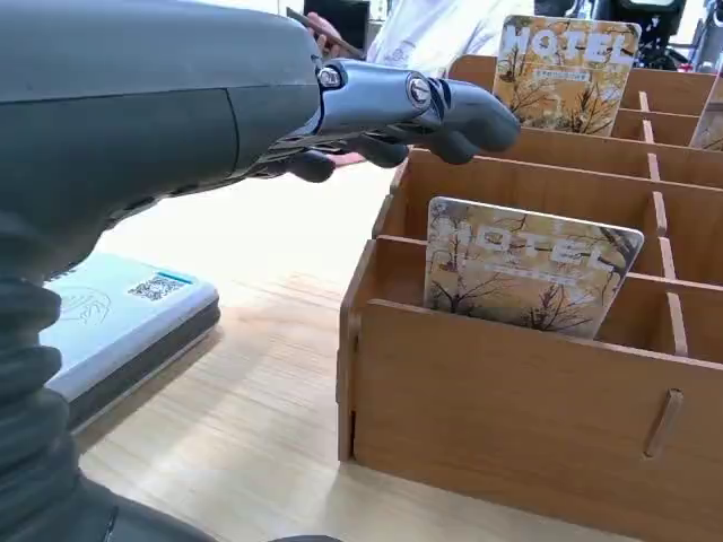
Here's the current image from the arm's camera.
the spot at pixel column 144, row 285 distance from lens: 22 centimeters
range delta the spot at pixel column 240, row 453 minus the spot at pixel column 630, row 506: 3 centimeters
farther from lens, the spot at pixel column 140, row 469 or the spot at pixel column 704, row 390: the spot at pixel column 140, row 469
depth of the spot at pixel column 625, row 335: 15 centimeters
straight-line distance the spot at pixel column 140, row 469 to the spot at pixel column 630, row 506: 16 centimeters
the spot at pixel column 525, row 202 depth (from camera): 18 centimeters
